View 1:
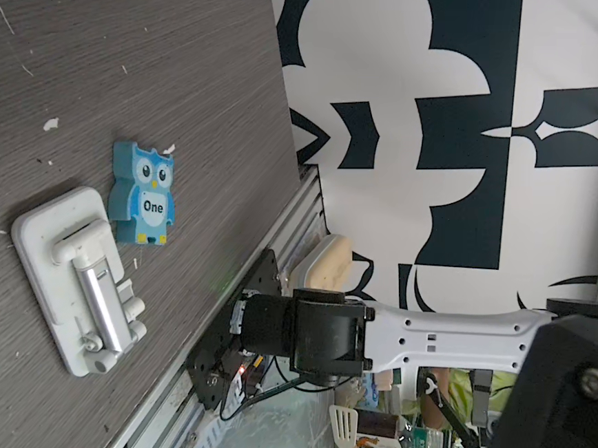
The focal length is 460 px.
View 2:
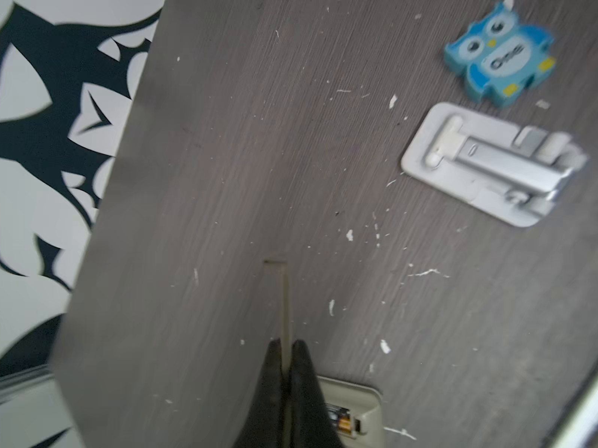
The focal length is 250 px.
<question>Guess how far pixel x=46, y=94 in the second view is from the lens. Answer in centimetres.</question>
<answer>Relative to the camera, pixel x=46, y=94 in the second view sits at a depth of 41.2 centimeters.</answer>
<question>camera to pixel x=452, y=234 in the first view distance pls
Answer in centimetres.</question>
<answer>Relative to the camera, pixel x=452, y=234 in the first view sits at a depth of 73.2 centimeters.</answer>
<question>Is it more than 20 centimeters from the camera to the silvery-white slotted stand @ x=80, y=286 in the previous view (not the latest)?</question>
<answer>yes</answer>
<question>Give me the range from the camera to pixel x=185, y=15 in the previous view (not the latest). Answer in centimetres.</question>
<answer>Pixel x=185, y=15 in the previous view (not the latest) has a depth from the camera of 43.4 centimeters.</answer>
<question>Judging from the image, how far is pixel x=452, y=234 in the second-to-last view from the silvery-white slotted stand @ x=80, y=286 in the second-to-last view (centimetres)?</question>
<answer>The actual distance between pixel x=452, y=234 in the second-to-last view and the silvery-white slotted stand @ x=80, y=286 in the second-to-last view is close to 57.9 centimeters.</answer>
